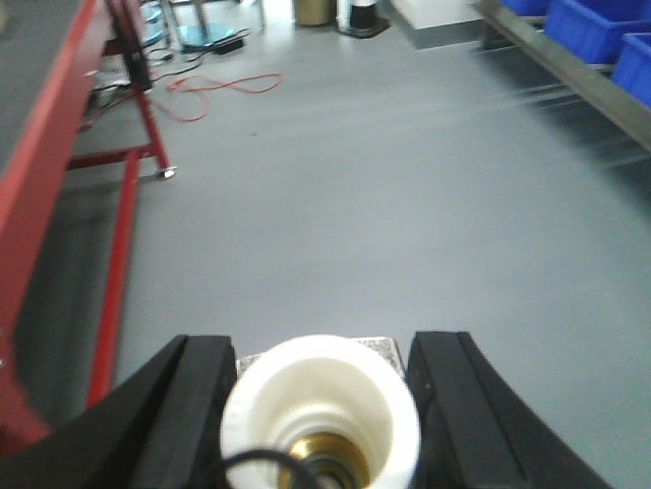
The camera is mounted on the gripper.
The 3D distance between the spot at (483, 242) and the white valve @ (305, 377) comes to 5 feet.
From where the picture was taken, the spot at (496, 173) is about 6 feet away.
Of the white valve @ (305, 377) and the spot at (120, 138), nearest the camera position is the white valve @ (305, 377).
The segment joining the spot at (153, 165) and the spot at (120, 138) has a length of 1 foot.
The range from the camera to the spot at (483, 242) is 5 feet.
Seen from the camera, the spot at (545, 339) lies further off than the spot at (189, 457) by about 4 feet.
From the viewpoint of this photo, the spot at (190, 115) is 7 feet away.
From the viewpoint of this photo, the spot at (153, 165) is 7 feet away.
